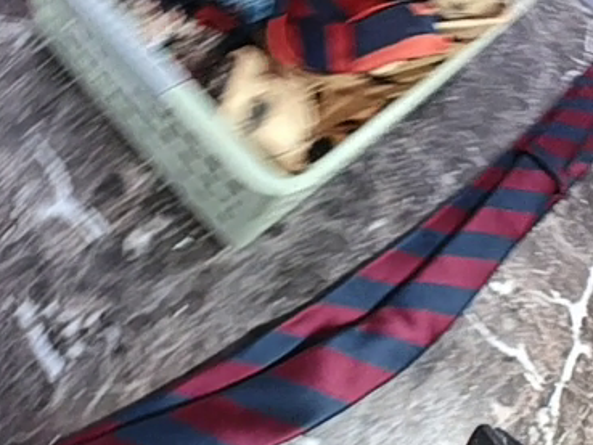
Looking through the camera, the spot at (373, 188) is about 332 mm away.
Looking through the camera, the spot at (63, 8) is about 249 mm away.
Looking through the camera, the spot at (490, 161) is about 382 mm away.
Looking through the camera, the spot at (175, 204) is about 282 mm away.
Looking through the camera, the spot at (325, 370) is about 252 mm away.
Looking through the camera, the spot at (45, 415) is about 215 mm away.
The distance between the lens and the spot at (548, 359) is 323 mm.
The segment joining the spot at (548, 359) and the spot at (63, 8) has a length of 350 mm.
